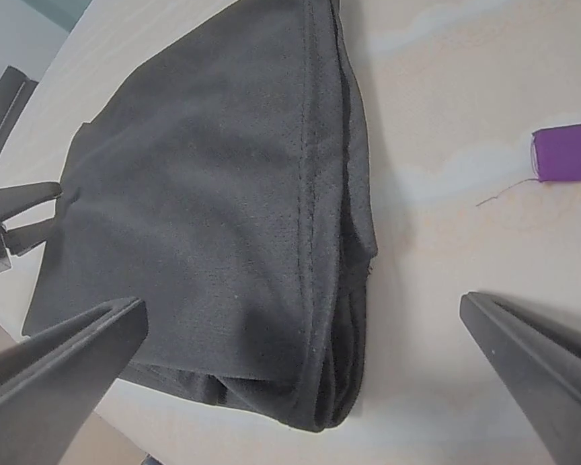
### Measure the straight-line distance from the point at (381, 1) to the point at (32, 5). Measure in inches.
116.8

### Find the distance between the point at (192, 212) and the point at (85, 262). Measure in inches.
4.7

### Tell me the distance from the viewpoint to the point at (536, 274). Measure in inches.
3.5

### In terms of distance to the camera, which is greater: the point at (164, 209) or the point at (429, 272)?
point at (164, 209)

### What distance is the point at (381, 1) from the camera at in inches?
6.0

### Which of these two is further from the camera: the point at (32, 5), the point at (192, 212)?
point at (32, 5)

